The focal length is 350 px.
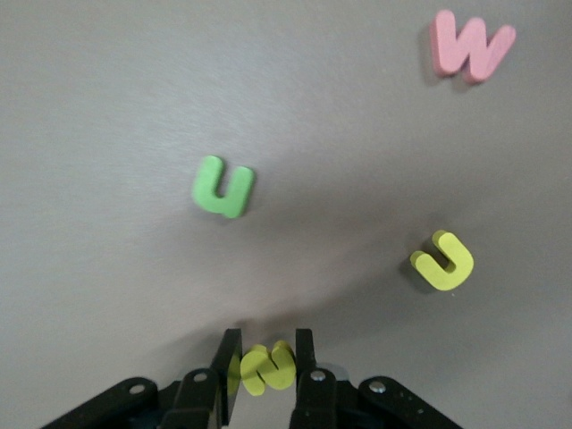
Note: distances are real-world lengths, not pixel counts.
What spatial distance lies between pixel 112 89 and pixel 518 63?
0.182 metres

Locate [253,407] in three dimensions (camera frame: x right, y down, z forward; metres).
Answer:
(-0.018, 0.096, 0.174)

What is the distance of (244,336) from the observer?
16.8 centimetres

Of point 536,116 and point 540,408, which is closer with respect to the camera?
point 536,116

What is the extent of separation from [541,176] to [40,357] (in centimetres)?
25.5

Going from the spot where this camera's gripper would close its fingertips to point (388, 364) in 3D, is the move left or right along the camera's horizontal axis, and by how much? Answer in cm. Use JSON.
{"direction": "right", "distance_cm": 6.0}

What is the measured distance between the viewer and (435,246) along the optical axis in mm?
166

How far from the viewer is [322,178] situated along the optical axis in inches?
6.27

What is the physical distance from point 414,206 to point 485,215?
0.035 m

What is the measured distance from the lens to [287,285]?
16.6cm

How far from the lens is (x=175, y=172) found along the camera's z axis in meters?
0.157

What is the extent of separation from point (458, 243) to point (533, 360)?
7.9cm

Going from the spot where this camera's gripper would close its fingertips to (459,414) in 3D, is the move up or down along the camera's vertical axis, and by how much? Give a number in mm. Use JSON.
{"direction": "down", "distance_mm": 39}

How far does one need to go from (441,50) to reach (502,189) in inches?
2.77

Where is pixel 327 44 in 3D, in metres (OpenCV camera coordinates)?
(0.017, -0.077, 0.151)

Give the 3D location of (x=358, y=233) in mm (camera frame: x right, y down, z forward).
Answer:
(33, 7, 163)

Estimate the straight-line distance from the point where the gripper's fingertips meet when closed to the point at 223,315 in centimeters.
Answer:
2.6

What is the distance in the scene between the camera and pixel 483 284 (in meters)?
0.169

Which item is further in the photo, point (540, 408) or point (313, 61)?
point (540, 408)

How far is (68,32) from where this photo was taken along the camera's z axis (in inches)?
5.79

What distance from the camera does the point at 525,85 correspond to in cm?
15.6

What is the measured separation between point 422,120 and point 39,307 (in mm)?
199

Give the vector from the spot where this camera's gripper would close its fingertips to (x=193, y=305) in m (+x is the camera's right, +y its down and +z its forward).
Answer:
(-0.035, -0.021, 0.001)

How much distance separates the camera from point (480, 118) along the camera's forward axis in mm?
158

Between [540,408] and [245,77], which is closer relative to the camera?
[245,77]
